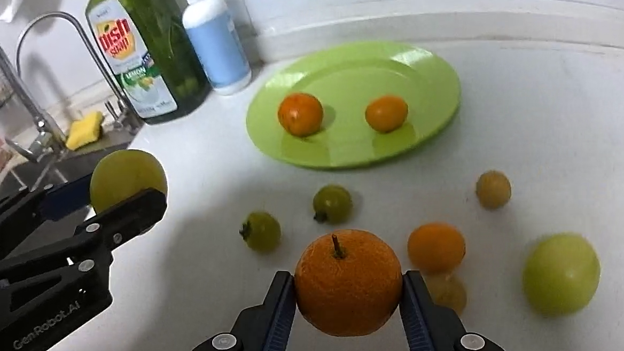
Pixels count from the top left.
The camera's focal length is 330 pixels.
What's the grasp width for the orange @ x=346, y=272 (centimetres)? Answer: 3.7 cm
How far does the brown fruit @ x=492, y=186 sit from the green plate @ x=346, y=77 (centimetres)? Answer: 22.8 cm
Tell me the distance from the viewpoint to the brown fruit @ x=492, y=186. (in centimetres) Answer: 21.2 cm
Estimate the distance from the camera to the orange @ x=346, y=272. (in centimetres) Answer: 10.4 cm
